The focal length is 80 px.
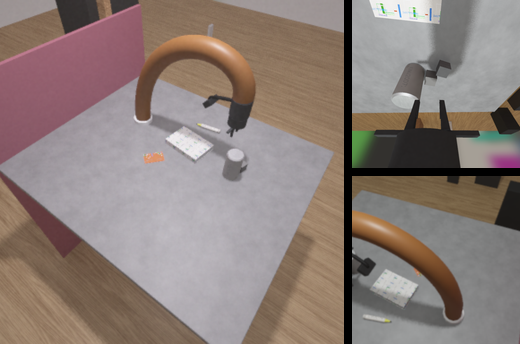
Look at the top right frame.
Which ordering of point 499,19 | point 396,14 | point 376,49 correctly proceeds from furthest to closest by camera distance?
1. point 376,49
2. point 499,19
3. point 396,14

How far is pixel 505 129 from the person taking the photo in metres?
2.00

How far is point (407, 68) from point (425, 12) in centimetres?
13.9

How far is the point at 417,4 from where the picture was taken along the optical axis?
0.472 feet

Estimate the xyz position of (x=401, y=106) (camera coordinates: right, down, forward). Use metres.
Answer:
(-0.086, 0.055, 0.206)

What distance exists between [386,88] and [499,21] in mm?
416

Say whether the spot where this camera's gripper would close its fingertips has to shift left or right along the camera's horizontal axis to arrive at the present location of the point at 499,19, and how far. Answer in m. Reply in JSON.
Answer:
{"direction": "right", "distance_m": 0.147}

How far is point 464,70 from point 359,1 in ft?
0.97

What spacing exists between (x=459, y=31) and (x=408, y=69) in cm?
16.3

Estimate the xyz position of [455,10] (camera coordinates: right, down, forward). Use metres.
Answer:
(0.039, -0.150, 0.168)

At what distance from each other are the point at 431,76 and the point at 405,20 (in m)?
0.15

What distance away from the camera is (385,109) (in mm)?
484

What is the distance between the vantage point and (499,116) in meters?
2.22

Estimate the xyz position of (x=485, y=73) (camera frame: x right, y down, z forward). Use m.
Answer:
(0.169, -0.037, 0.281)

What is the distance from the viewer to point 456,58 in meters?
0.24

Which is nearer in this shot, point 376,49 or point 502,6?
point 502,6

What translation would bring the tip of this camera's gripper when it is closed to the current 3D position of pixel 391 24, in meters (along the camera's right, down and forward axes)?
(-0.090, -0.163, 0.050)

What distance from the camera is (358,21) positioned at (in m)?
0.18

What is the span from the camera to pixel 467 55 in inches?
9.33

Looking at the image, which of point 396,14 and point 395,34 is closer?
point 396,14

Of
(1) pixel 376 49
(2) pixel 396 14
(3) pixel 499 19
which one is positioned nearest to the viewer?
(2) pixel 396 14

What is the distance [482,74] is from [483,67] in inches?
1.32

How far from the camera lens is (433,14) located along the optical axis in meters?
0.15

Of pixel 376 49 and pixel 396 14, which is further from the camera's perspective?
pixel 376 49

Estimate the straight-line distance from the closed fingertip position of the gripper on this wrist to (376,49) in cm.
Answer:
21.8

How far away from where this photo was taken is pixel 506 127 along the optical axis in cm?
197.0
